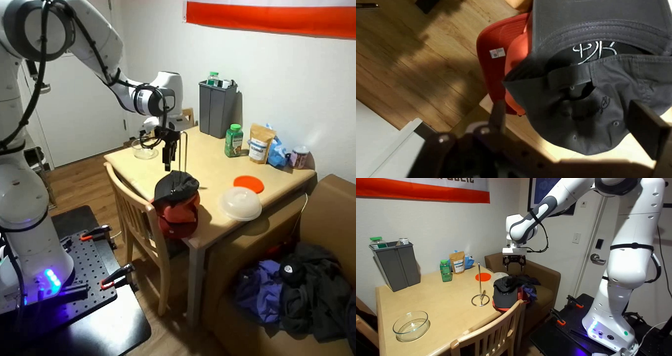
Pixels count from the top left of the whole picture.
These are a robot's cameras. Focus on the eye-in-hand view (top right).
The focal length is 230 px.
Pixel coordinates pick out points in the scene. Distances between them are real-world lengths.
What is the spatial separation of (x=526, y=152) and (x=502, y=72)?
0.330 meters

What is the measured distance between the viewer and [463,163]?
0.114m

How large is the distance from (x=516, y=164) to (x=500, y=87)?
0.339 m

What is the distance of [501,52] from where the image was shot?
405 mm

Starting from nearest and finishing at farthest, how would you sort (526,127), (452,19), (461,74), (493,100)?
1. (493,100)
2. (526,127)
3. (452,19)
4. (461,74)

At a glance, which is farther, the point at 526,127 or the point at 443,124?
the point at 443,124

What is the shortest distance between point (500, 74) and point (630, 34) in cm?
22.0

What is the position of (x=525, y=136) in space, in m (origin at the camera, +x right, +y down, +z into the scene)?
(0.023, 0.097, 0.484)

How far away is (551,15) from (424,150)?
0.239 m

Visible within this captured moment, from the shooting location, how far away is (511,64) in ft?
1.113

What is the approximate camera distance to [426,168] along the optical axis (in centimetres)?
9.1

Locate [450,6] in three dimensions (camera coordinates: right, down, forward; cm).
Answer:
(-31.4, -41.7, 116.9)

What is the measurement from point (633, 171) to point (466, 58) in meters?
1.221

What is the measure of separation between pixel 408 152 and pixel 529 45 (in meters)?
1.122

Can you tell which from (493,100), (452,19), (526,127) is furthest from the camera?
(452,19)

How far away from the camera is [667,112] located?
0.437 m

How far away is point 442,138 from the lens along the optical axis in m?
0.108

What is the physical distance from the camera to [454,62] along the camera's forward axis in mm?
1276

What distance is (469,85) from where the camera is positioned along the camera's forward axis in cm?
131.2

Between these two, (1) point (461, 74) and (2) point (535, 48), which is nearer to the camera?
(2) point (535, 48)

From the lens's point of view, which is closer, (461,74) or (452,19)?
(452,19)

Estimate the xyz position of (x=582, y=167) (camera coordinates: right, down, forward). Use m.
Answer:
(0.027, 0.031, 0.093)

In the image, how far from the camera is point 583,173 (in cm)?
8.8
